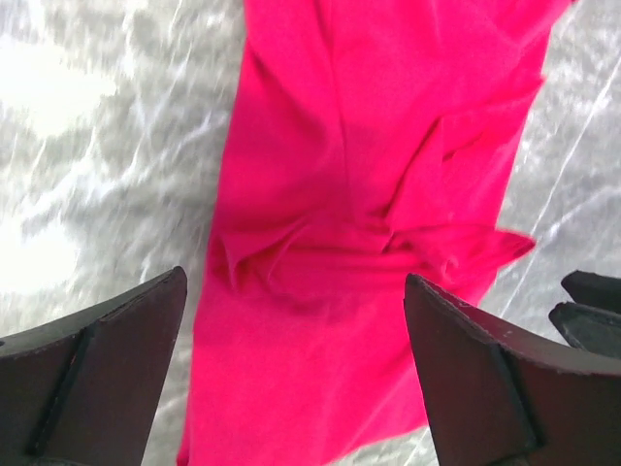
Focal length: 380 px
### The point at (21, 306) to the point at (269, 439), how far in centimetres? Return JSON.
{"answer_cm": 16.9}

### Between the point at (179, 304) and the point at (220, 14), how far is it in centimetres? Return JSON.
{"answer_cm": 14.4}

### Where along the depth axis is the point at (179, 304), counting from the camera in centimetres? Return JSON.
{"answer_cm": 14.3}

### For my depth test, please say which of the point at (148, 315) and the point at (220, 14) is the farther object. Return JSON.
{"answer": "point at (220, 14)"}

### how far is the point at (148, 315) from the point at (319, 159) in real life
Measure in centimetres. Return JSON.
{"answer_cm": 13.0}

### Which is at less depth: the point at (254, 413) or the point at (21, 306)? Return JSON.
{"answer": "point at (21, 306)"}

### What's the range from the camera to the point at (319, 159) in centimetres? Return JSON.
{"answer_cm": 21.4}

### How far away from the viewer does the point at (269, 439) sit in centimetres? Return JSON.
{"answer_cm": 25.4}

